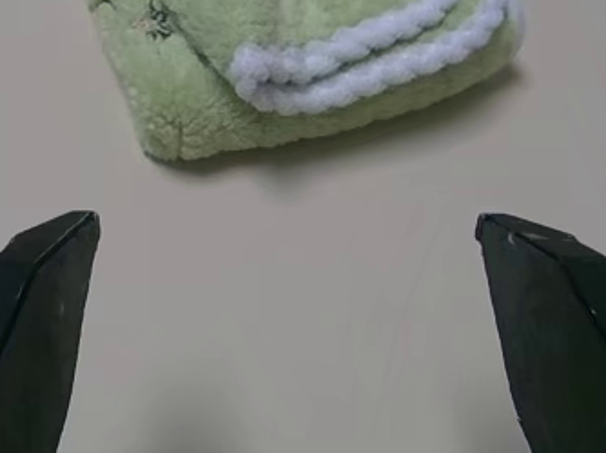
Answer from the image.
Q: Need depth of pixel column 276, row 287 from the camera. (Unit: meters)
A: 0.203
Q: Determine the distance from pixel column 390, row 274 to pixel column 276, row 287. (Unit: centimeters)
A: 3.4
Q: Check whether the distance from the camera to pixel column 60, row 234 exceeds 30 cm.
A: no
